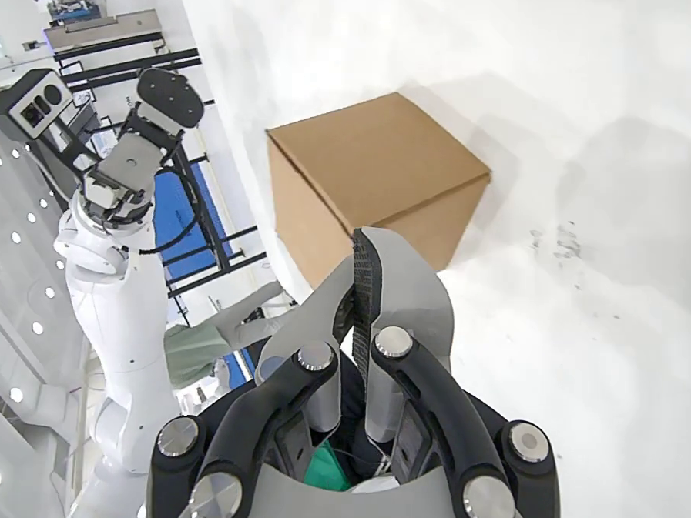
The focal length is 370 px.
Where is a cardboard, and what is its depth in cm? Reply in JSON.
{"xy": [375, 163], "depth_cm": 17.7}
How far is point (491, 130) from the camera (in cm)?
17.0
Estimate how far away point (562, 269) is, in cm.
16.7
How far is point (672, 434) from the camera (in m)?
0.147
